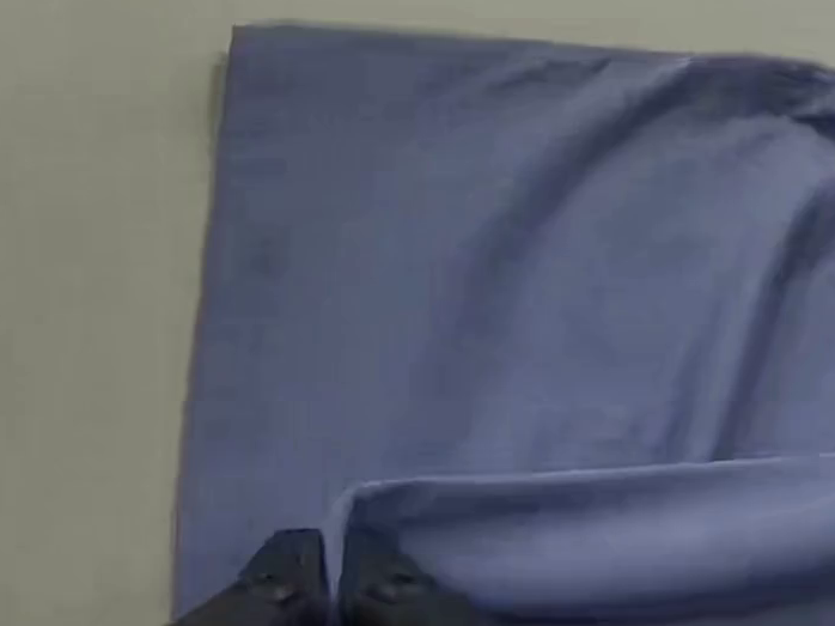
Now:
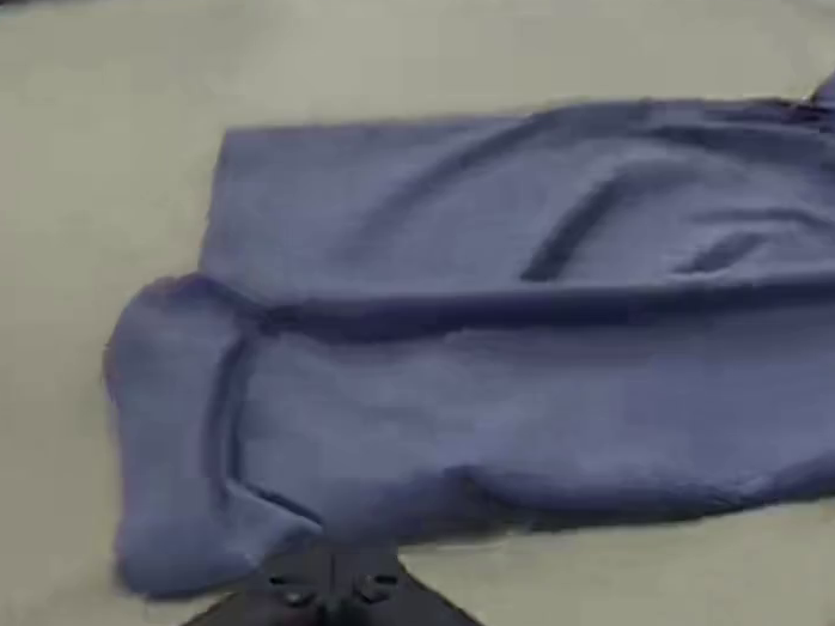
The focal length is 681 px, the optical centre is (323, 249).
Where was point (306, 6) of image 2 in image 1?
out of view
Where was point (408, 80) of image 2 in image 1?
out of view
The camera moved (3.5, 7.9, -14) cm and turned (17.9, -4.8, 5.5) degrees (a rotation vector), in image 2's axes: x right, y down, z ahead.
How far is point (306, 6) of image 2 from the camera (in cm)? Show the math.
Match in image 1: out of view, so can't triangulate
Depth by eye ≈ 69.7 cm
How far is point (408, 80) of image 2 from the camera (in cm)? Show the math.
Match in image 1: out of view, so can't triangulate
Depth by eye ≈ 49.7 cm
